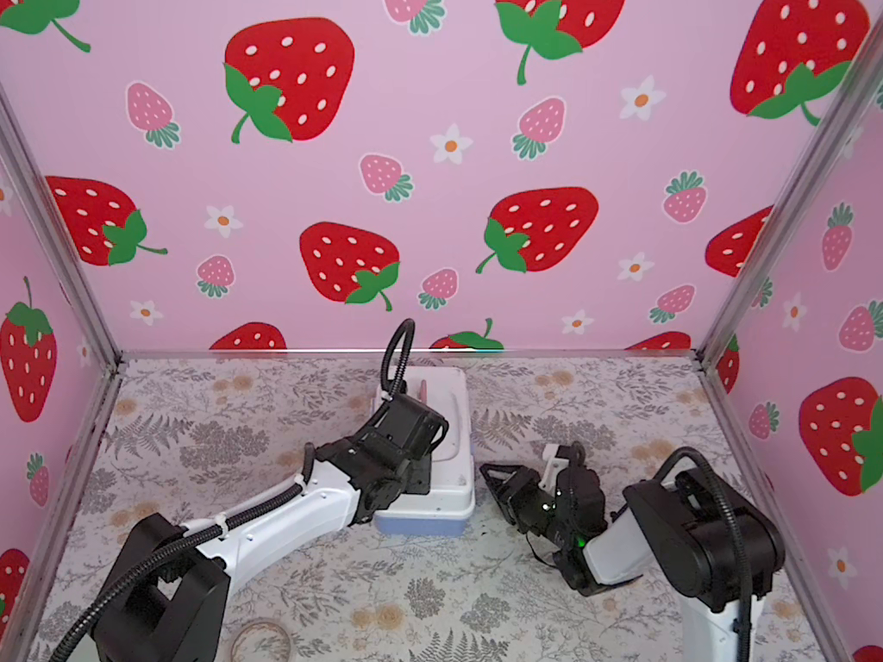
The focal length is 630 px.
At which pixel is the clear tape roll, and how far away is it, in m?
(259, 649), 0.882 m
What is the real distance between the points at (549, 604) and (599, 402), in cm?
42.3
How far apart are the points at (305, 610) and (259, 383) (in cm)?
46.5
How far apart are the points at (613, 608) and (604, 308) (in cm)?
57.7
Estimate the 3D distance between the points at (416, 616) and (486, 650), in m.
0.108
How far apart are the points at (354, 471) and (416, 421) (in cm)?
9.9
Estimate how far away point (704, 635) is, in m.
0.607
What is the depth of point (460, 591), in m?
0.932
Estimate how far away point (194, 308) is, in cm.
119.0
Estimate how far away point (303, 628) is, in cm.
90.1
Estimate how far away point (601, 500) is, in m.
0.820
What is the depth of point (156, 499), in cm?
103.9
